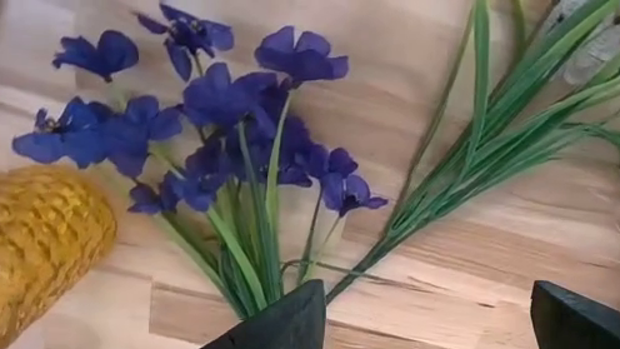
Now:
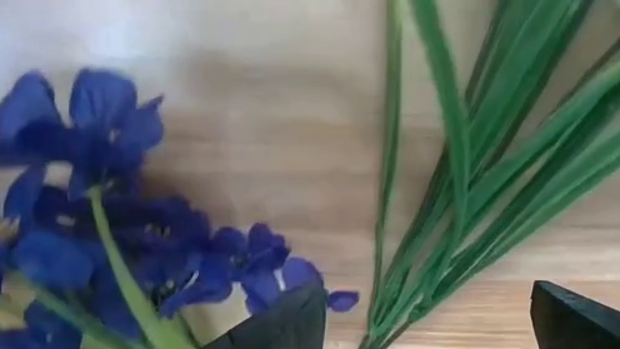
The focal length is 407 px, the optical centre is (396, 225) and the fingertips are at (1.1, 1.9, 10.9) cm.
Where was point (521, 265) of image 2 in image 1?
[484, 214]
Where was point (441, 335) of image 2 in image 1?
[423, 253]
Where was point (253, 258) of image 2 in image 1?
[331, 167]
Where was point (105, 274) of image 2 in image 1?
[264, 143]
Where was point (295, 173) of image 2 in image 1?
[374, 123]
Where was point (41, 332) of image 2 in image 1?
[218, 163]
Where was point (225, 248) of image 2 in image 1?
[315, 156]
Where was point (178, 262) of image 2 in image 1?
[288, 156]
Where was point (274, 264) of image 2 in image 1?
[344, 173]
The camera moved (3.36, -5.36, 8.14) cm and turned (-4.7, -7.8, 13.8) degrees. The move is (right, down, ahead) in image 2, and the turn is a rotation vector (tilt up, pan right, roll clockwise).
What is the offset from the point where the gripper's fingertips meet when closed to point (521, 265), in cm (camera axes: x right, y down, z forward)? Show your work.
In image 1: (484, 214)
Lens distortion: small
Without the rotation = (484, 214) rotated by (4.7, 7.8, -13.8) degrees = (535, 151)
Shift in y = 151 - 265 = -114 px
Pixels from centre = 151 - 225 = -74 px
Depth = (focal length * move down - pixels from centre * move ahead) / shift = (407 * (-5.36) - (-74) * 8.14) / (-114) = (-2181.52 - (-602.36)) / (-114) = -1579.16 / (-114) = 13.9 cm
Right of the camera = (x - centre x) * depth / focal length = (521 - 396) * 13.9 / 407 = 4.3 cm
Down from the camera = (y - centre y) * depth / focal length = (265 - 225) * 13.9 / 407 = 1.4 cm
Offset = (right, down, depth) - fingertips = (4.3, 1.4, 13.9) - (1.1, 1.9, 10.9) = (3.2, -0.5, 3.0) cm
Between the fingers? no
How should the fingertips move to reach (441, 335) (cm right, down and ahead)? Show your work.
In image 1: (423, 253)
Lens distortion: small
Without the rotation = (423, 253) rotated by (4.7, 7.8, -13.8) degrees = (481, 206)
Shift in y = 206 - 335 = -129 px
Pixels from centre = 206 - 225 = -19 px
Depth = (focal length * move down - pixels from centre * move ahead) / shift = (407 * (-5.36) - (-19) * 8.14) / (-129) = (-2181.52 - (-154.66)) / (-129) = -2026.86 / (-129) = 15.7 cm
Right of the camera = (x - centre x) * depth / focal length = (441 - 396) * 15.7 / 407 = 1.7 cm
Down from the camera = (y - centre y) * depth / focal length = (335 - 225) * 15.7 / 407 = 4.2 cm
Offset = (right, down, depth) - fingertips = (1.7, 4.2, 15.7) - (1.1, 1.9, 10.9) = (0.6, 2.3, 4.8) cm
Between the fingers? no
